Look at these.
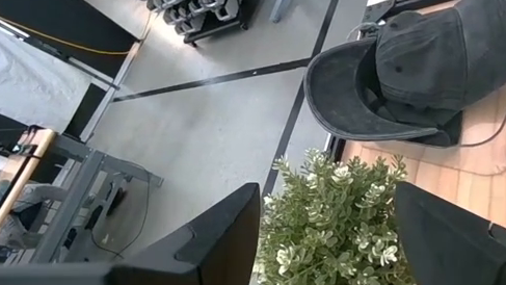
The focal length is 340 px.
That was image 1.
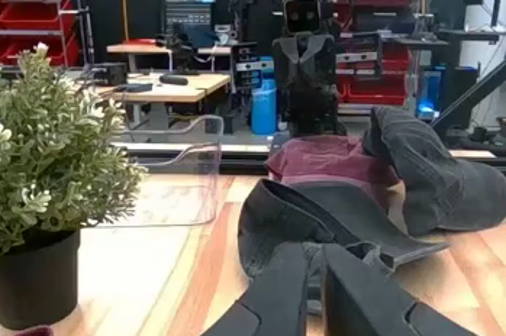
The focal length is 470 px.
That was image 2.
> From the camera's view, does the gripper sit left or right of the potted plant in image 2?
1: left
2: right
2
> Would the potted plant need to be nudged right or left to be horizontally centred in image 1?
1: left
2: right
1
